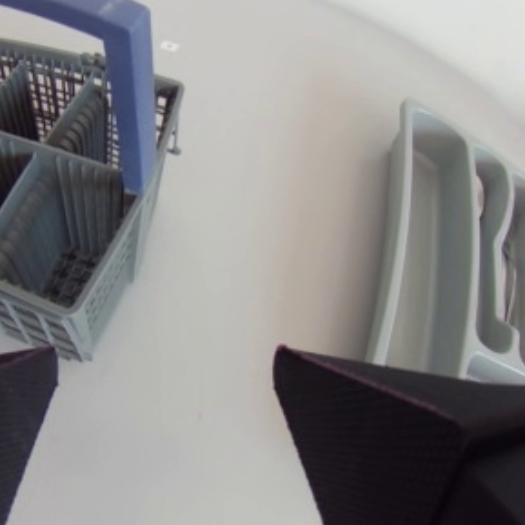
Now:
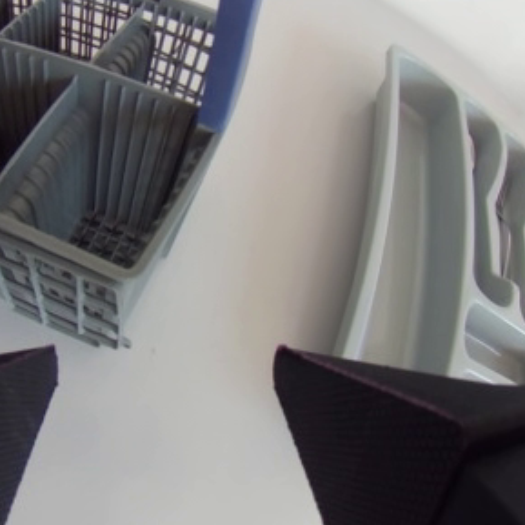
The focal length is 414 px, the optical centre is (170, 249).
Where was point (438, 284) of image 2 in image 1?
[444, 332]
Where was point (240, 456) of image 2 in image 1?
[273, 490]
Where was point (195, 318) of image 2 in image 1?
[234, 379]
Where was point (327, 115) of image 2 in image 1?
[346, 172]
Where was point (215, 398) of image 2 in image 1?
[252, 444]
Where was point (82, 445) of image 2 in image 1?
[145, 489]
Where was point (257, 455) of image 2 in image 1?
[286, 488]
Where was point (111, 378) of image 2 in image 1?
[167, 434]
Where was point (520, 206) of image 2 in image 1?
out of view
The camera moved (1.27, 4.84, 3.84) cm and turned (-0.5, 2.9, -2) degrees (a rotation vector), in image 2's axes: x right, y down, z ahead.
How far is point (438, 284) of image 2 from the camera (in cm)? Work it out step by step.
Same point in image 1: (444, 332)
Lens distortion: too large to triangulate
Depth: about 25.8 cm
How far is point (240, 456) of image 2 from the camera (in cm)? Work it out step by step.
Same point in image 1: (273, 490)
Lens distortion: too large to triangulate
Depth: about 20.8 cm
